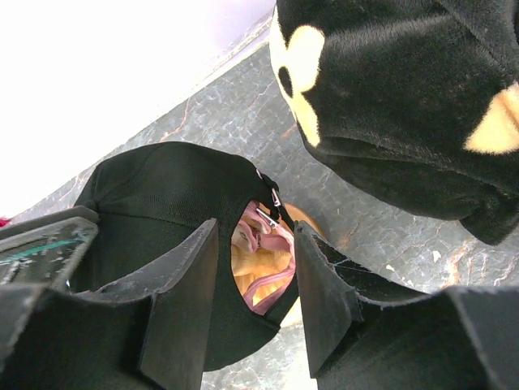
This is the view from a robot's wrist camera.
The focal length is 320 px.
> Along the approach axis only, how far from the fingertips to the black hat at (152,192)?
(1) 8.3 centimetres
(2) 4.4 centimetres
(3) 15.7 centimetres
2
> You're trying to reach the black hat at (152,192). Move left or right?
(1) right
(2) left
2
